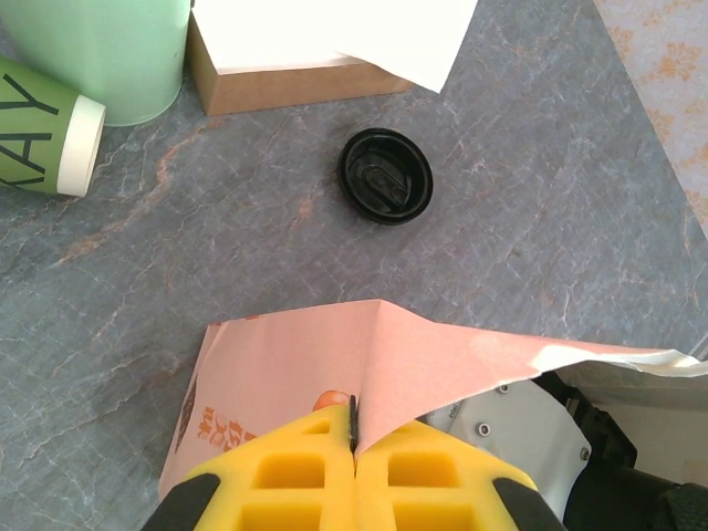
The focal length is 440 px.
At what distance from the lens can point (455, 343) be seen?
0.093m

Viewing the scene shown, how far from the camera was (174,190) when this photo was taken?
0.326 metres

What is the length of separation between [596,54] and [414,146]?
0.394 m

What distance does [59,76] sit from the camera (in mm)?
263

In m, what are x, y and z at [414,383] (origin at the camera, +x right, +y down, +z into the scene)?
(0.013, 0.023, 0.085)

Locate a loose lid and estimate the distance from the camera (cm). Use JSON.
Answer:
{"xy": [385, 175], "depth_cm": 40.5}

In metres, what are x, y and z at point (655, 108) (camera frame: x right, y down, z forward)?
(0.476, -0.244, 0.668)

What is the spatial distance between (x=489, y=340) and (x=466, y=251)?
353 mm

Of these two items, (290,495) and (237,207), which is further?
(237,207)

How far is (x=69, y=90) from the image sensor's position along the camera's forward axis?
25.3 centimetres

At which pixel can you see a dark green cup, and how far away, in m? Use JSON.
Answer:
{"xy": [39, 127], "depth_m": 0.237}

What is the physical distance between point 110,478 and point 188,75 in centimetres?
29.7

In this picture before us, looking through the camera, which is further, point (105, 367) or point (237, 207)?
point (237, 207)

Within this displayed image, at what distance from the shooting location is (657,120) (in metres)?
0.671

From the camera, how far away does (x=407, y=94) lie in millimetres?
440

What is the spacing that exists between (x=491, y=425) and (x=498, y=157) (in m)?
0.362

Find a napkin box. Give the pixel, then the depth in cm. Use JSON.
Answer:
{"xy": [288, 83], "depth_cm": 34.5}

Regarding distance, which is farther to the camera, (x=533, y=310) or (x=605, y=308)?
(x=605, y=308)

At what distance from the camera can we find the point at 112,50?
0.796 ft

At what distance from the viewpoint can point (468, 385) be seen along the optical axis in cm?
8.2
